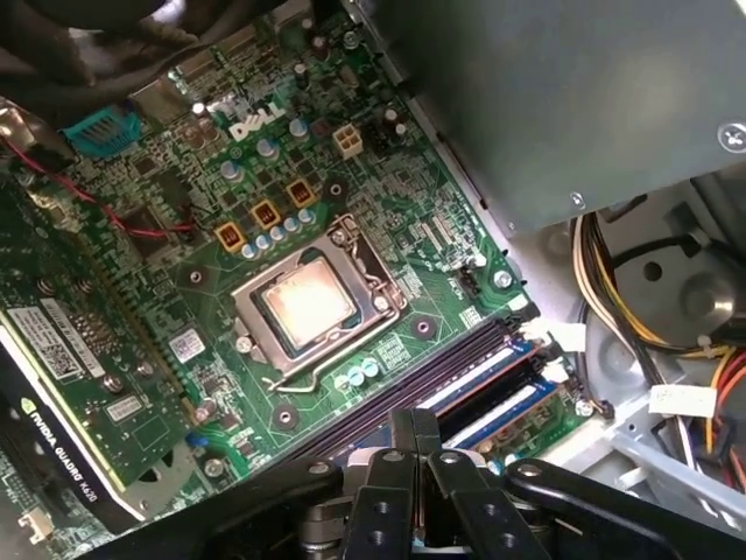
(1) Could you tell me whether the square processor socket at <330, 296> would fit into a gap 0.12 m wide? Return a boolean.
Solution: True
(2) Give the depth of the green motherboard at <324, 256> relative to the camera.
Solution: ~0.207 m
